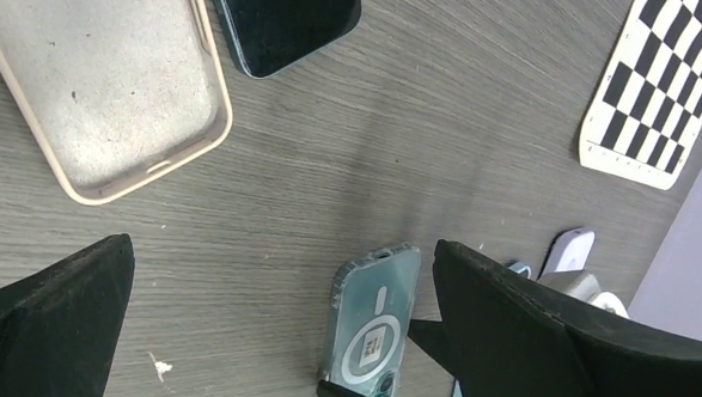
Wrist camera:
### I need to know which of the point at (609, 72) and the point at (679, 184) is farther from the camera.
The point at (679, 184)

### I need to know which of the point at (584, 238) and the point at (20, 322) is farther from the camera.
The point at (584, 238)

### I need to know which of the point at (37, 391) and the point at (402, 317) is farther from the camera.
The point at (402, 317)

